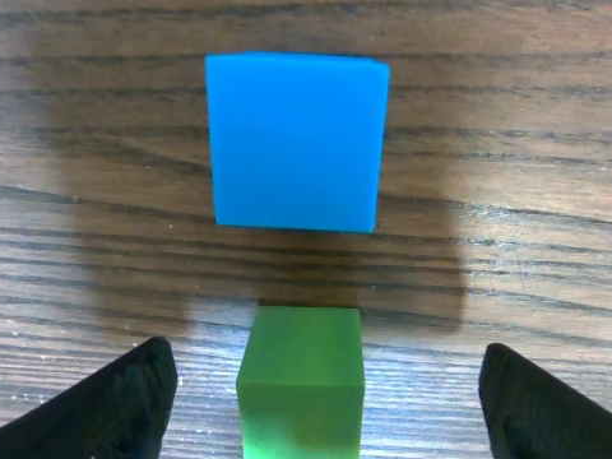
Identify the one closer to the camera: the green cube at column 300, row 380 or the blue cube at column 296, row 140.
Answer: The blue cube
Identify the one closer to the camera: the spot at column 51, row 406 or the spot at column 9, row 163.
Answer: The spot at column 51, row 406
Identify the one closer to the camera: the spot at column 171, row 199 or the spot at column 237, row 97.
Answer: The spot at column 237, row 97
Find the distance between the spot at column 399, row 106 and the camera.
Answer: 85 mm
